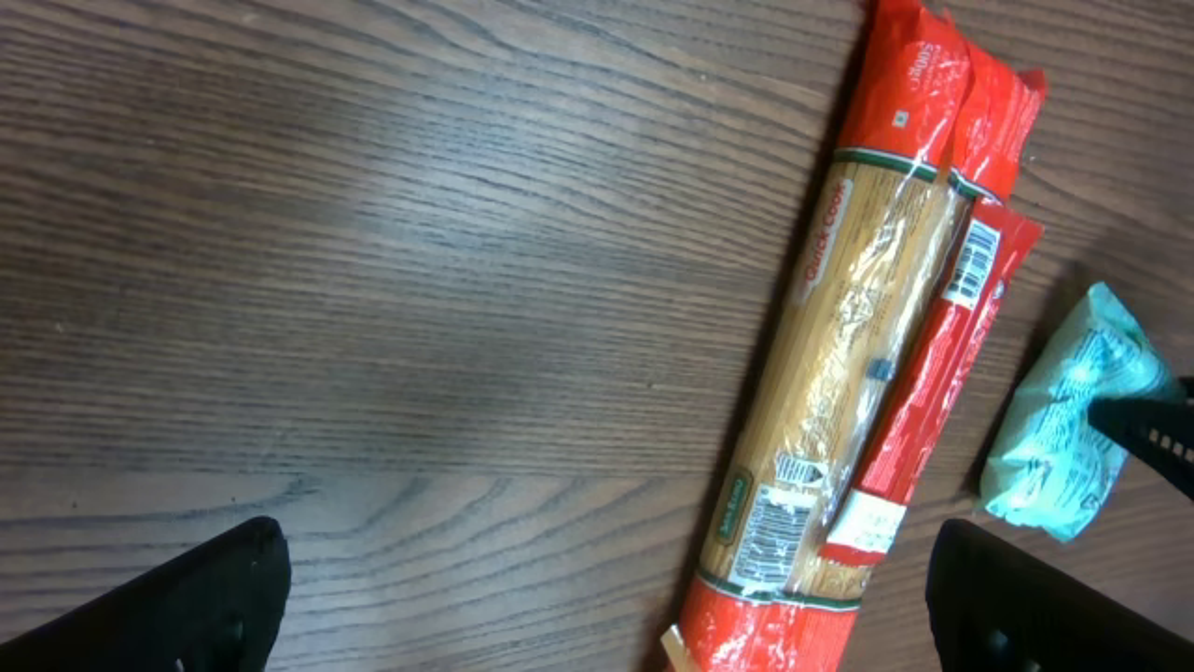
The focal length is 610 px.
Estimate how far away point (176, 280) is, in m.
0.18
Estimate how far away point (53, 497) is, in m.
0.18
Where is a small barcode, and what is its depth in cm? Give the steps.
Position in the image: (976, 260)
Opposite edges: (959, 303), (988, 228)
Size in the image = √((988 − 959)² + (303 − 228)²) = 80 px
Physical size ≈ 3.1 cm
Depth = focal length × physical size ÷ size in the image = 610 × 3.1 ÷ 80 = 23.6 cm
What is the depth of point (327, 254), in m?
0.19
